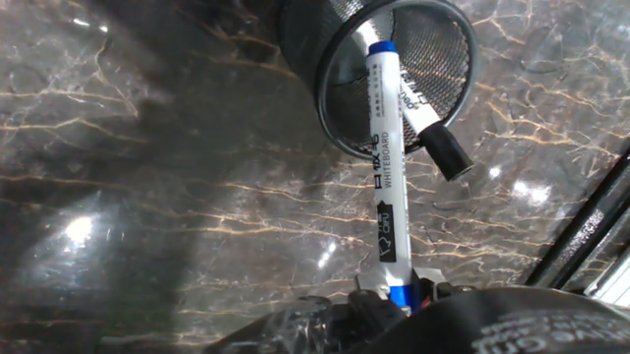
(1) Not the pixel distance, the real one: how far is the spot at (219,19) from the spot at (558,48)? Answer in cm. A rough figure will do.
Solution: 27
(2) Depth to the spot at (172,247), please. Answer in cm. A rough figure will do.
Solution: 36
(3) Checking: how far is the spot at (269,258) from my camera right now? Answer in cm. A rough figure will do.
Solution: 40
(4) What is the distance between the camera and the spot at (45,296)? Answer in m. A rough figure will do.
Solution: 0.36
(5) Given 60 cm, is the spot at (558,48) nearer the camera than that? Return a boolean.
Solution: True
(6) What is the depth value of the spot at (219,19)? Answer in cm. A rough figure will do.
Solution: 27
